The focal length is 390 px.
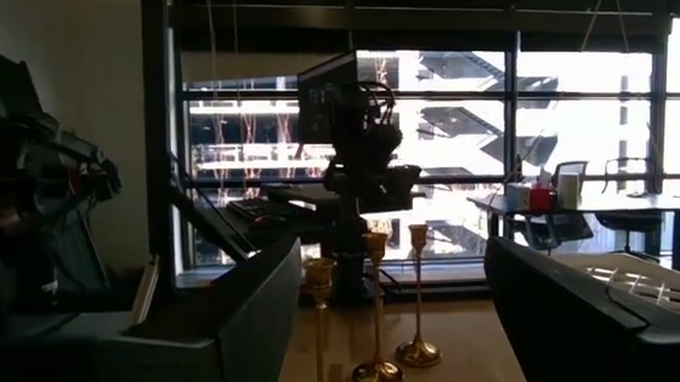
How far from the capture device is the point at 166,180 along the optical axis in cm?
74.2

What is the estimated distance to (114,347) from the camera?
39mm

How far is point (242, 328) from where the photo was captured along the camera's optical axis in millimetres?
67

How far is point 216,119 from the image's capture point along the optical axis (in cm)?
364.1

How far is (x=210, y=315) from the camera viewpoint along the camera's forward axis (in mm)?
64

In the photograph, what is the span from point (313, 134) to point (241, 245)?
92.6 cm

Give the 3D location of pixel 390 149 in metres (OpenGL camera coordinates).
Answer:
(0.083, 0.068, -0.638)

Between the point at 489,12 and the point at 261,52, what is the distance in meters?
2.216

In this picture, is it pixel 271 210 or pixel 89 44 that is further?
pixel 89 44

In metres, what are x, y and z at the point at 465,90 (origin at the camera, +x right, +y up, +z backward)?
(1.241, 0.994, -3.788)

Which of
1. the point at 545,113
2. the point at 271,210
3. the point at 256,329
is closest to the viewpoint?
the point at 256,329

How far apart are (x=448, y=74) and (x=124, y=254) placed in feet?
11.032

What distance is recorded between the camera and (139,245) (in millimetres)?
3464

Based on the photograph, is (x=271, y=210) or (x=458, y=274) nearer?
(x=458, y=274)

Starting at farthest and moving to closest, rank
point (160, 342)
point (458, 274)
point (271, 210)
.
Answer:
point (271, 210) → point (458, 274) → point (160, 342)

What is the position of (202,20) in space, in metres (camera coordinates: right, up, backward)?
(-1.232, 1.539, -3.566)

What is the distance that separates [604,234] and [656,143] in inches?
52.41

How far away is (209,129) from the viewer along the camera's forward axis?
3641 millimetres

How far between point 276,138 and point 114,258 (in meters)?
1.709

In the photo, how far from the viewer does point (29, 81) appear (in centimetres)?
302.6

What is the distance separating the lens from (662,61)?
3.759 metres

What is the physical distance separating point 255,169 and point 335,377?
3279 mm
